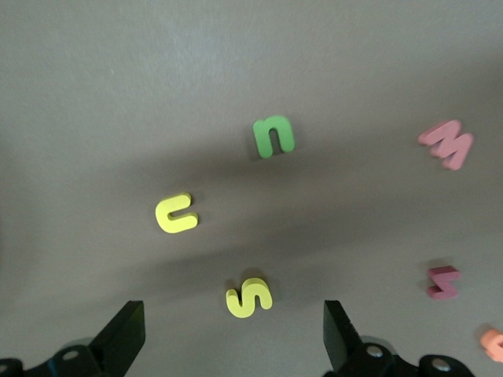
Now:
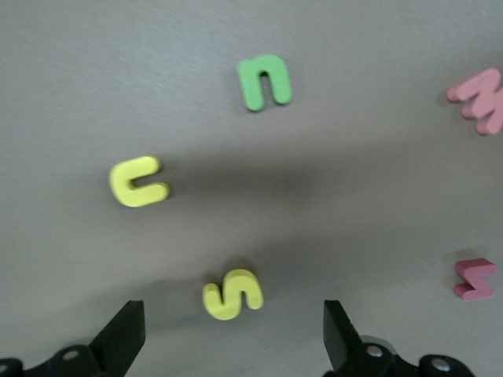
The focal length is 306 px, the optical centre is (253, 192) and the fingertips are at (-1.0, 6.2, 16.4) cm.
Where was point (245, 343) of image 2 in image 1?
[258, 336]
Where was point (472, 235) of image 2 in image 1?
[441, 247]
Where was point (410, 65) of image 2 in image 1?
[389, 117]
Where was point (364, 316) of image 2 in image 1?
[353, 314]
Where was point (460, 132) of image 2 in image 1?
[429, 167]
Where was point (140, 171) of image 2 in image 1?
[177, 206]
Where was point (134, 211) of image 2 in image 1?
[171, 235]
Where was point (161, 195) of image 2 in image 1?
[193, 224]
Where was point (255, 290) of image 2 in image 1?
[266, 294]
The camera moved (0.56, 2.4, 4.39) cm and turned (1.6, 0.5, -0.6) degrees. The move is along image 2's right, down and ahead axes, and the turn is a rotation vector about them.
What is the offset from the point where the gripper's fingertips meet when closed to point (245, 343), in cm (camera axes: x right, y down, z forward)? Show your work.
Match in image 1: (258, 336)
Lens distortion: small
Corrected for the turn = (258, 336) rotated by (-1.6, -0.5, 0.6) degrees = (254, 347)
Parallax in x = 254 - 245 = 9 px, too small to triangulate
Depth by eye: about 18.4 cm
Right of the camera = (x - centre x) * depth / focal length = (245 - 253) * 18.4 / 306 = -0.5 cm
Down from the camera = (y - centre y) * depth / focal length = (343 - 192) * 18.4 / 306 = 9.1 cm
From the fingertips = (right, down, depth) - fingertips = (-0.5, 9.1, 18.4) - (-1.0, 6.2, 16.4) = (0.5, 2.9, 2.0) cm
Would closing now pinch that exact spot? no
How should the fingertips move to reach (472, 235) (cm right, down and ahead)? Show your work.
Match in image 1: (441, 247)
Lens distortion: small
Corrected for the turn = (441, 247) rotated by (-1.6, -0.5, 0.6) degrees = (438, 258)
Parallax in x = 438 - 472 = -34 px
Pixels from centre = 438 - 253 = 185 px
Depth = (focal length * move right - pixels from centre * move ahead) / parallax = (306 * 0.56 - 185 * 4.39) / (-34) = (171.36 - 812.15) / (-34) = -640.79 / (-34) = 18.8 cm
Right of the camera: about 13.6 cm
Down from the camera: about 2.7 cm
From the fingertips = (right, down, depth) - fingertips = (13.6, 2.7, 18.8) - (-1.0, 6.2, 16.4) = (14.6, -3.5, 2.4) cm
Would closing now pinch that exact spot? no
